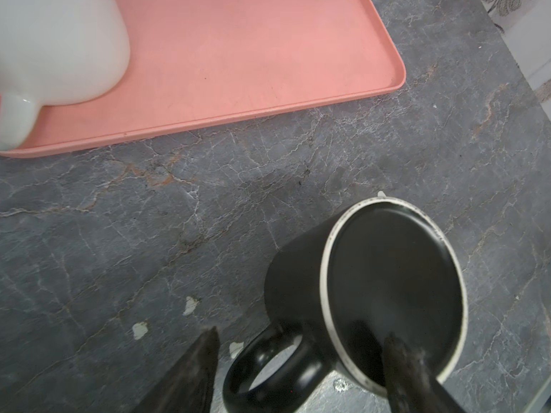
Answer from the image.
1. Considering the black mug at (364, 279) and the white mug at (42, 48), which is farther from the gripper's fingertip position?
A: the white mug
B: the black mug
A
2. Is the pink tray at (238, 57) or the handle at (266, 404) located farther from the gripper's fingertips?
A: the handle
B: the pink tray
B
